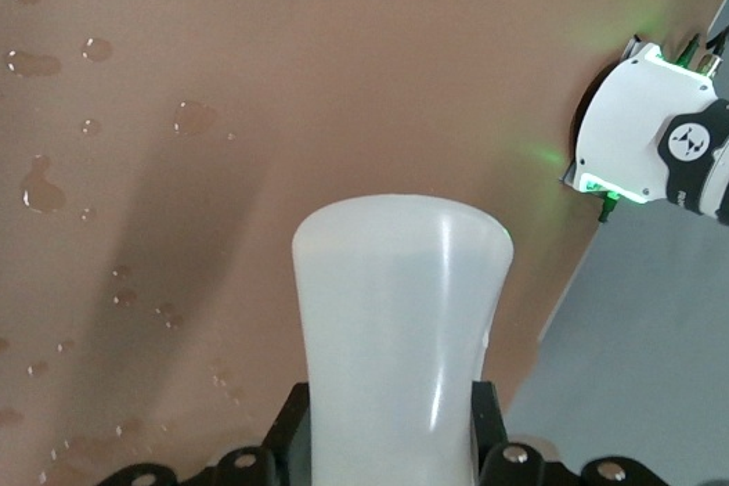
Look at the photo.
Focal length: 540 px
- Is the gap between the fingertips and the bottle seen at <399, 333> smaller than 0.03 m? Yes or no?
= no
